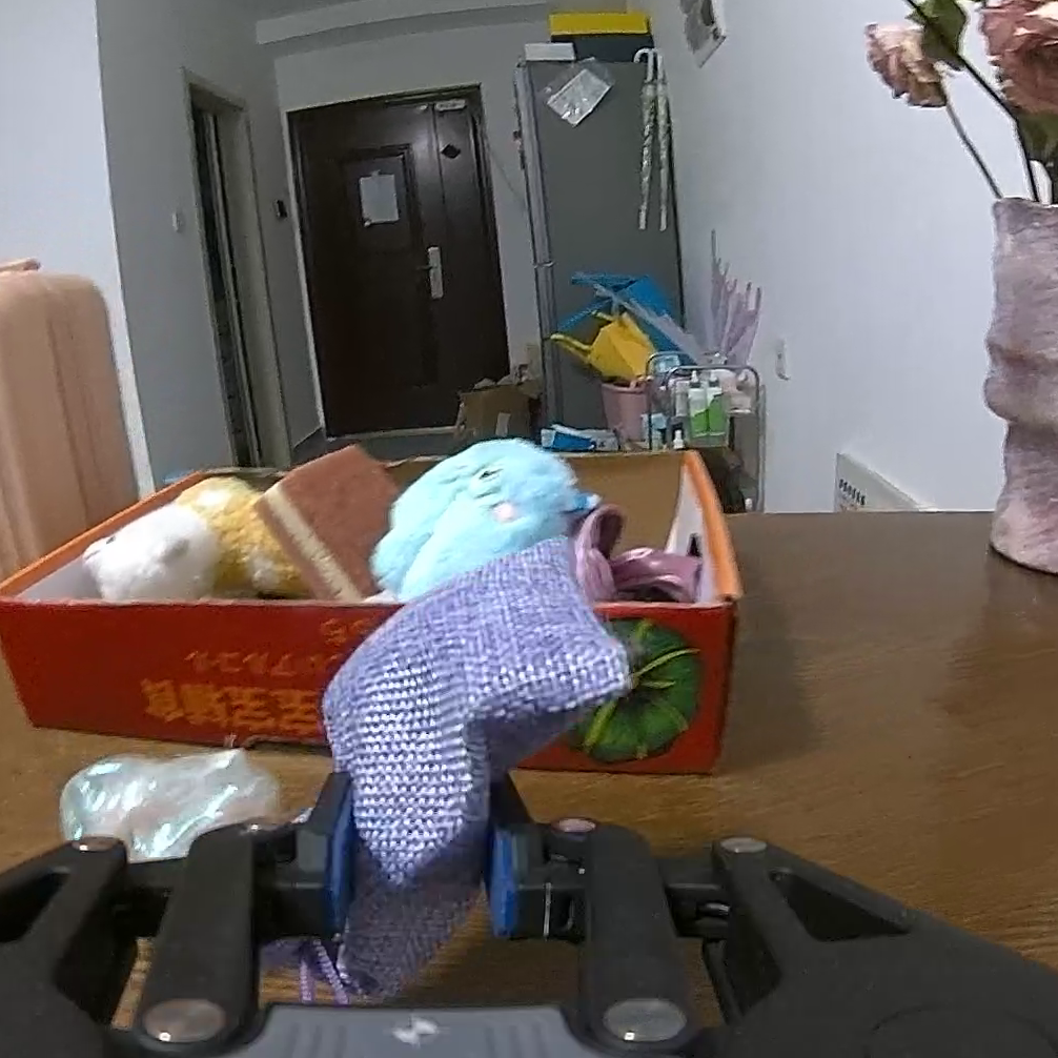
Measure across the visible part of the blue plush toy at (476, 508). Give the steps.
Physical size ≈ 9.0 cm
Endpoints: (373, 551), (570, 469)
Size in the image = √((570 - 373)² + (551 - 469)²) = 213 px
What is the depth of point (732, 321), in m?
2.01
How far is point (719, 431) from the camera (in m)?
1.78
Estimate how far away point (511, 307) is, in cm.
445.2
